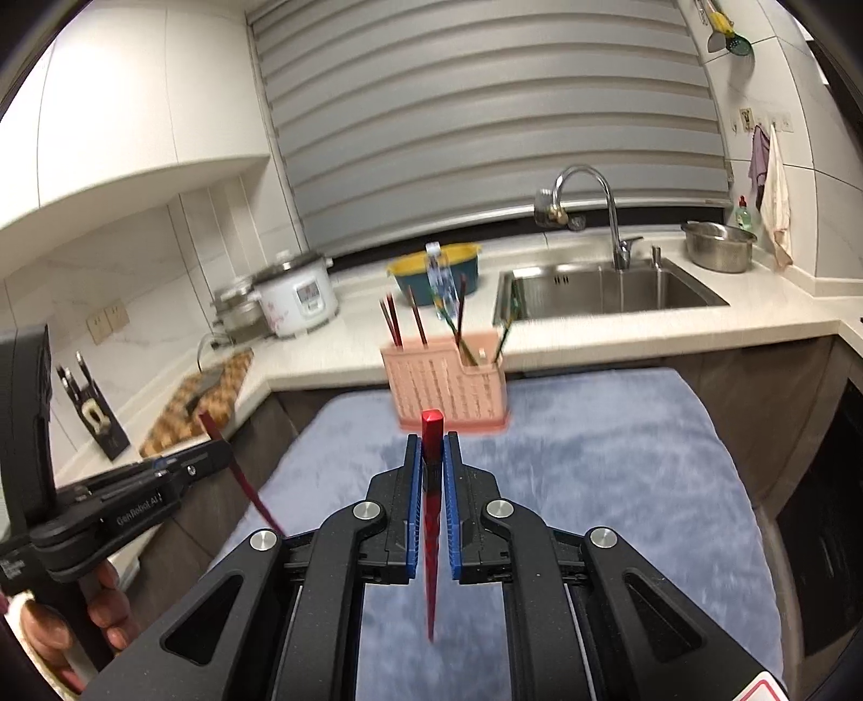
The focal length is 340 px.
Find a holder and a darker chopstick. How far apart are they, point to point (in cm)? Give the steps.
Holder: at (430, 376), depth ≈ 50.2 cm
Darker chopstick: at (397, 334), depth ≈ 49.3 cm
Difference across the image ≈ 7.9 cm
Depth difference = 50.2 − 49.3 = 0.9 cm
Total distance = √(difference across the image² + depth difference²) = √(7.9² + 0.9²) = 8.0 cm
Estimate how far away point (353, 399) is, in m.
0.696
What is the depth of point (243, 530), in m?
0.419
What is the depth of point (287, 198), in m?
1.132
